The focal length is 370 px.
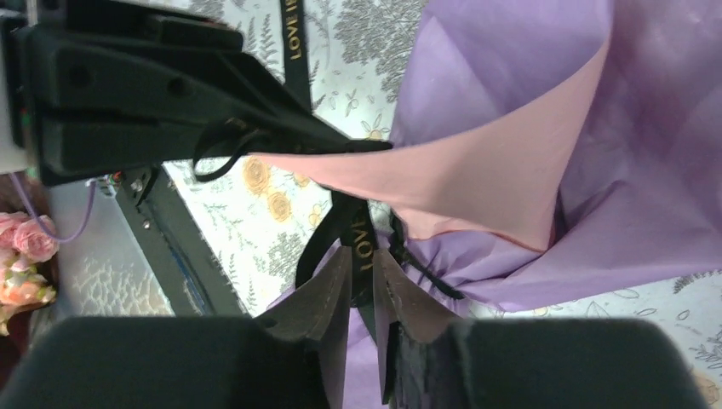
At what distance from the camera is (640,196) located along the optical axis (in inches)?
6.60

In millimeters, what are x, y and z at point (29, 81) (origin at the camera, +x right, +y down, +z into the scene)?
(-117, -44, 127)

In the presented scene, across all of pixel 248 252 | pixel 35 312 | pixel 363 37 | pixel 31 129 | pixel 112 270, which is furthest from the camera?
pixel 35 312

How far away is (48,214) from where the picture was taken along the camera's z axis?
0.65m

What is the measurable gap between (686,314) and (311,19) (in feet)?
1.02

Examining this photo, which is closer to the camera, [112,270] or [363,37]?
[363,37]

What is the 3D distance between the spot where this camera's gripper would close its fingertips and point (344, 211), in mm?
57

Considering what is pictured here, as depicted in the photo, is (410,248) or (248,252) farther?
(248,252)

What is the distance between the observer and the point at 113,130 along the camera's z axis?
0.14 m

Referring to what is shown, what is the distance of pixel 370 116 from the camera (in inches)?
10.81

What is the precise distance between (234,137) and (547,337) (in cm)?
15.8

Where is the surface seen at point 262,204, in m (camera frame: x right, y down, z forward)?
(-0.097, -0.004, 0.350)

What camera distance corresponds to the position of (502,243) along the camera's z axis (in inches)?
7.40

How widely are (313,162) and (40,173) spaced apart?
109 mm

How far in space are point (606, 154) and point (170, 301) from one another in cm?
47.3

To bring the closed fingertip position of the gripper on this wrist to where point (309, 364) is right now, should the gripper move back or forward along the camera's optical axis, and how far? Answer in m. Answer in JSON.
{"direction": "back", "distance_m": 0.098}

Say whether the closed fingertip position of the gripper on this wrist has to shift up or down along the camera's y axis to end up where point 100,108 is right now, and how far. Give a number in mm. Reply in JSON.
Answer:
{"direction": "up", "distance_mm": 56}

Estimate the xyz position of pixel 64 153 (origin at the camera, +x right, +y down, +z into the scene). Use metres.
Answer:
(-0.112, -0.021, 0.136)

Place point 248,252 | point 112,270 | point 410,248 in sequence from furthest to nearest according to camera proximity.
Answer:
point 112,270, point 248,252, point 410,248

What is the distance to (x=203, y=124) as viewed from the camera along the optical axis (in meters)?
0.16

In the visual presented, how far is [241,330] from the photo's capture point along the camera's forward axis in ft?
0.11

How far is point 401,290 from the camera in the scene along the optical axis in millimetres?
95

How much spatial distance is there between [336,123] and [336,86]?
2.8cm

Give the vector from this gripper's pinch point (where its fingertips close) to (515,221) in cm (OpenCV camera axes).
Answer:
(6.4, -1.3, 0.4)

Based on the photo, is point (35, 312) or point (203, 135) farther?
point (35, 312)

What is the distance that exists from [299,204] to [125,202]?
311 mm

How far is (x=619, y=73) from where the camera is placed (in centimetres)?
17.3
